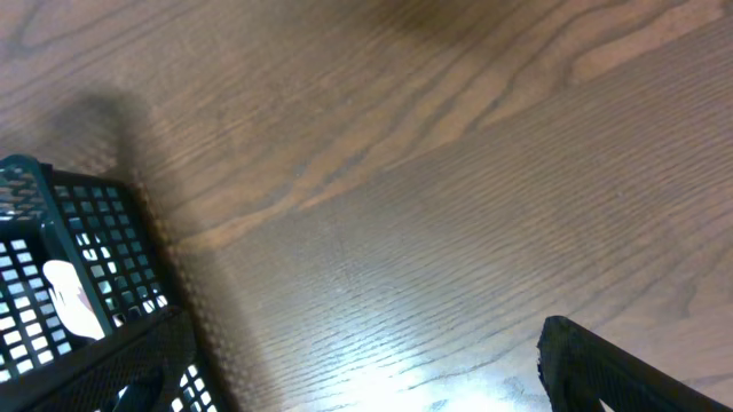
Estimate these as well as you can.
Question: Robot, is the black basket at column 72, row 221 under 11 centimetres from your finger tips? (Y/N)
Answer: N

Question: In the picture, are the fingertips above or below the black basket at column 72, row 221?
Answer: below

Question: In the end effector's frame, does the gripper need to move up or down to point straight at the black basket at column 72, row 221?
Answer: down

